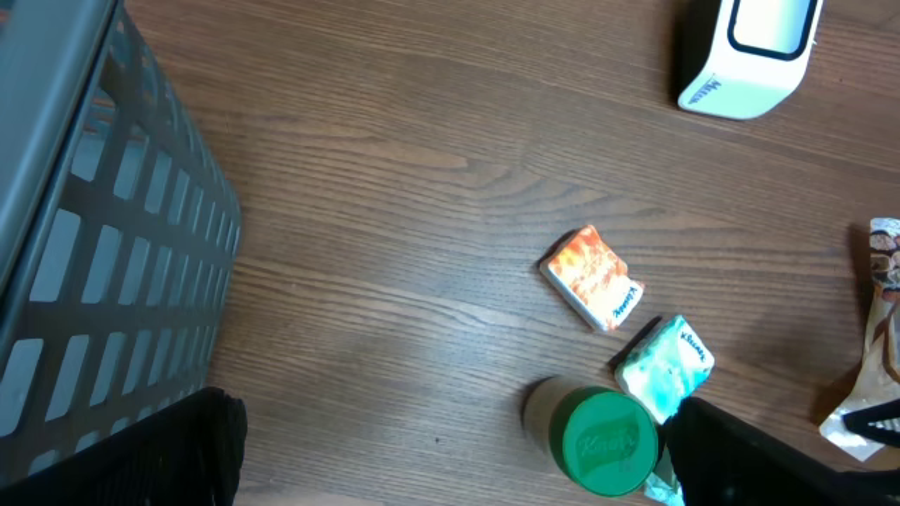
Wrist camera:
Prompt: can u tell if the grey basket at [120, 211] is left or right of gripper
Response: Left.

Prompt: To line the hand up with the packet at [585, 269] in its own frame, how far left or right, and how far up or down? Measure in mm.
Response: 107 mm right, then 99 mm down.

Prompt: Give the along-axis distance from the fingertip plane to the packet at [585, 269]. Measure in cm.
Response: 25.3 cm.

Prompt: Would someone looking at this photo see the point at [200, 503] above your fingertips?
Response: No.

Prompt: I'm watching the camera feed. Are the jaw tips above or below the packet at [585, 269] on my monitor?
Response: Below.

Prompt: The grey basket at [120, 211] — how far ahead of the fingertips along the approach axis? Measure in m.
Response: 0.075 m.

